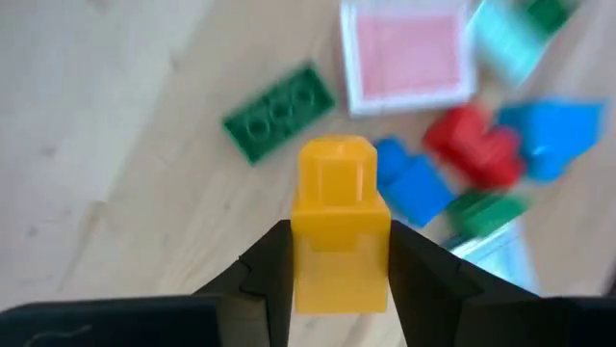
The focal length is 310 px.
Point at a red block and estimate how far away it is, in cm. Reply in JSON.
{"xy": [473, 149], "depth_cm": 20.2}
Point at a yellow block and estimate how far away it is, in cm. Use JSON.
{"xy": [339, 231], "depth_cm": 9.6}
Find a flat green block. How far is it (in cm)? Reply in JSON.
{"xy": [279, 122], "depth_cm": 17.9}
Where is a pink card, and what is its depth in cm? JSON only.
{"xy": [409, 53], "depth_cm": 19.8}
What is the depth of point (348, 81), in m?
0.190
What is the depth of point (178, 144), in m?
0.186
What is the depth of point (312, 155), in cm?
9.8
